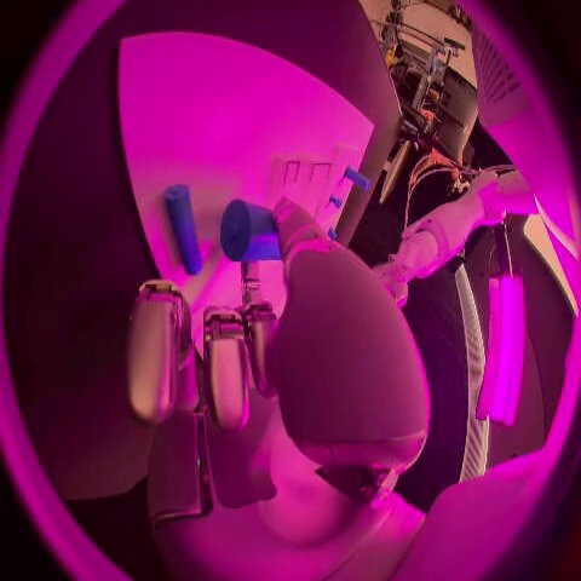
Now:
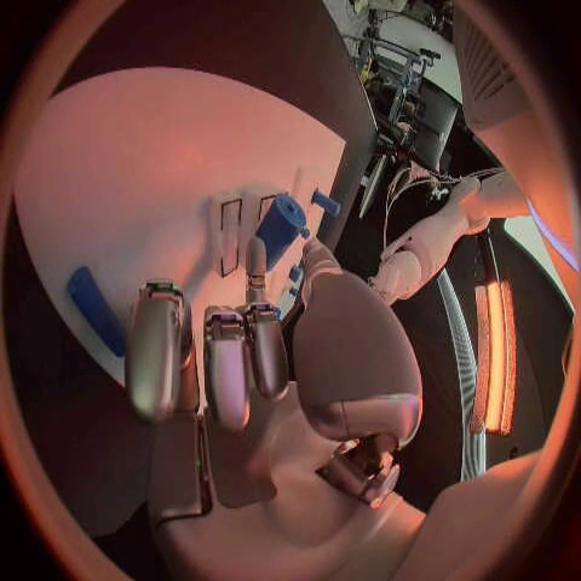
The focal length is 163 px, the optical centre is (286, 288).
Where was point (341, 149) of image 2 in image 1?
[370, 131]
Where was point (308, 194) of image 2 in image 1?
[342, 168]
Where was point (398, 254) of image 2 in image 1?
[418, 234]
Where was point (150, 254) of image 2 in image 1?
[228, 192]
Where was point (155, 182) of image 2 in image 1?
[242, 134]
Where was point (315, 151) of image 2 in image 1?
[349, 131]
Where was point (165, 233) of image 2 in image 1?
[242, 177]
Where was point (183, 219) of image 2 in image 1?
[256, 169]
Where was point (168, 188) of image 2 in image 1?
[250, 142]
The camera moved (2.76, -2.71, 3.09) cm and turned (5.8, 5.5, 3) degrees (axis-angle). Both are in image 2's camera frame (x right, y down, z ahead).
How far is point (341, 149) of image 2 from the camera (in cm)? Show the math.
Match in image 1: (370, 131)
Lens distortion: too large to triangulate
Depth ≈ 25.5 cm
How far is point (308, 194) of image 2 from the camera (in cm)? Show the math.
Match in image 1: (342, 168)
Lens distortion: too large to triangulate
Depth ≈ 22.1 cm
